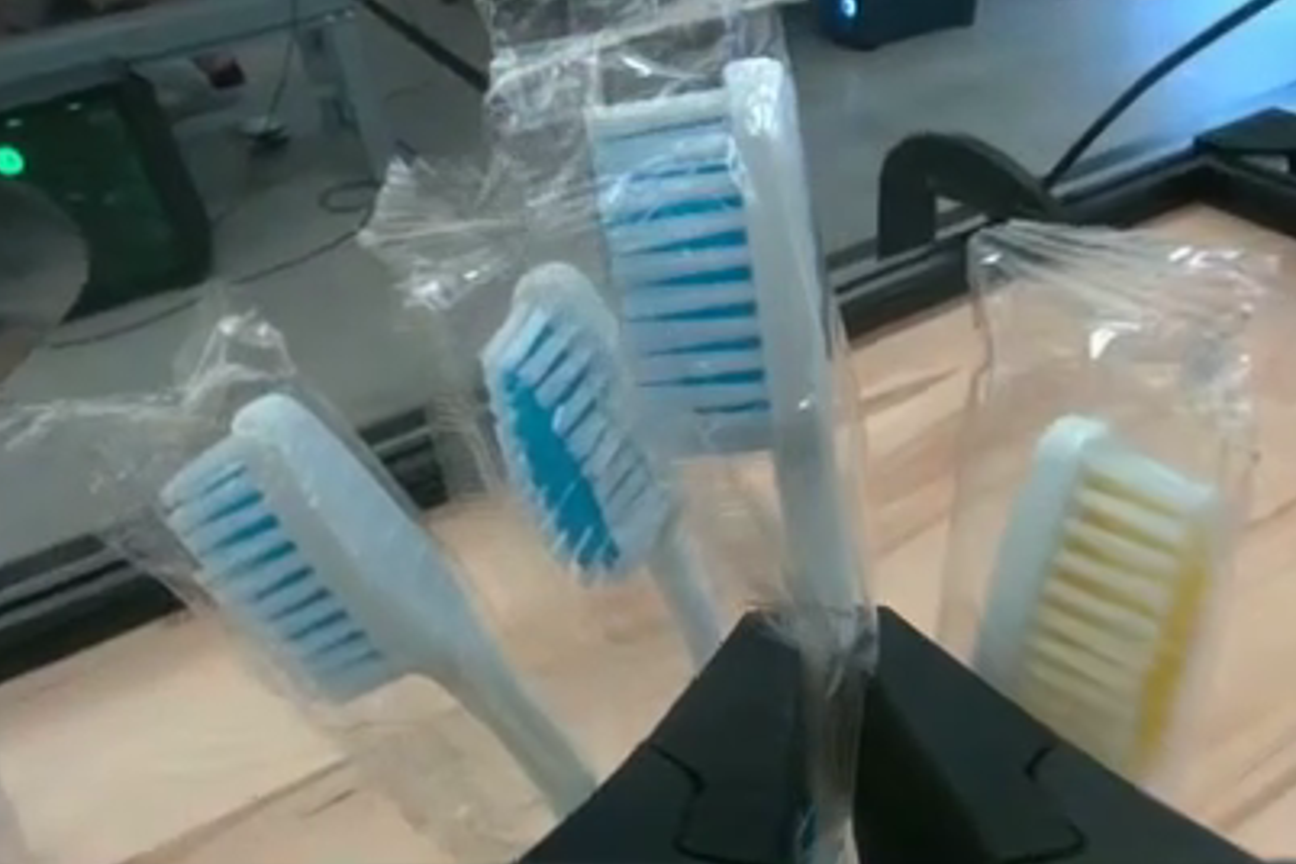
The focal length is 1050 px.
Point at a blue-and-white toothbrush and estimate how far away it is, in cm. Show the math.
Position in the image: (697, 156)
Edge pixels: (631, 362), (825, 330)
Apparent span = √((825 - 631)² + (362 - 330)²) = 197 px
True span ≈ 1.6 cm
Depth = focal length × true span / apparent span = 1050 × 1.6 / 197 = 8.5 cm
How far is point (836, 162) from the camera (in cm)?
269.0
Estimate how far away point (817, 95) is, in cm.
308.7
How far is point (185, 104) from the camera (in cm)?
284.8
